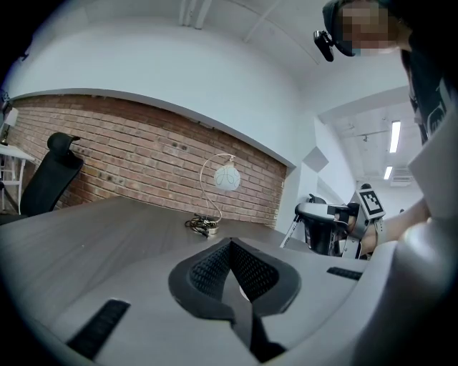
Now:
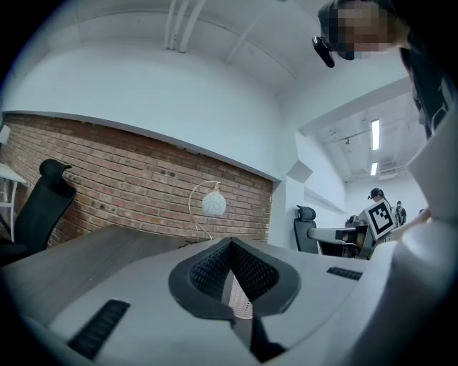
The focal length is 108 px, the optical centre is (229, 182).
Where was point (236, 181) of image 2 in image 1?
[249, 161]
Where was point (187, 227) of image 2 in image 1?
[195, 203]
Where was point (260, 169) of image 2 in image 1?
[275, 151]
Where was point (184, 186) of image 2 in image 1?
[195, 160]
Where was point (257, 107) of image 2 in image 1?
[277, 88]
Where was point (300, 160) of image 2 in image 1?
[318, 147]
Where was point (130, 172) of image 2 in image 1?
[140, 143]
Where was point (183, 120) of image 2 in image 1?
[199, 92]
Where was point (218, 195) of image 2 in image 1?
[233, 168]
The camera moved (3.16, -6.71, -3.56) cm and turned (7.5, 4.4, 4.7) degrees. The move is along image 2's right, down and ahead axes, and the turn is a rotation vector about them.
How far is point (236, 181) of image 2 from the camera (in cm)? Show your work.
In image 1: (249, 161)
Lens distortion: small
With the camera's turn undone = (249, 161) rotated by (-7.5, -4.4, -4.7) degrees = (239, 174)
Parallax in y = 174 − 181 = -7 px, too small to triangulate
Estimated depth ≈ 103.8 cm
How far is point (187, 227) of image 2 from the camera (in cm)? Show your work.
In image 1: (195, 203)
Lens distortion: small
With the camera's turn undone = (195, 203) rotated by (-7.5, -4.4, -4.7) degrees = (187, 222)
Parallax in y = 222 − 227 = -5 px, too small to triangulate
Estimated depth ≈ 74.9 cm
